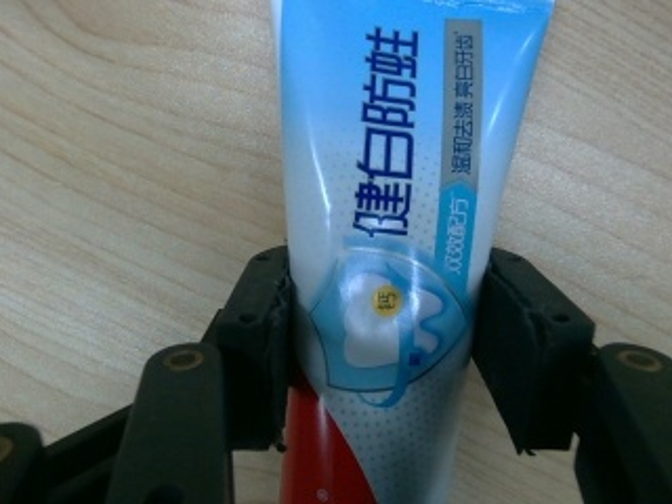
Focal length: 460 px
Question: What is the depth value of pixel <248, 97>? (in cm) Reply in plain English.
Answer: Pixel <248, 97> lies at roughly 10.6 cm from the camera.

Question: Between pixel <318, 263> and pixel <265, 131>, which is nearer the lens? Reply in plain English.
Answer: Comparing pixel <265, 131> with pixel <318, 263>, the nearer to the camera is pixel <318, 263>.

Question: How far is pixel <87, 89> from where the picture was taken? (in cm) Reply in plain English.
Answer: Pixel <87, 89> is at a depth of 10.8 cm.

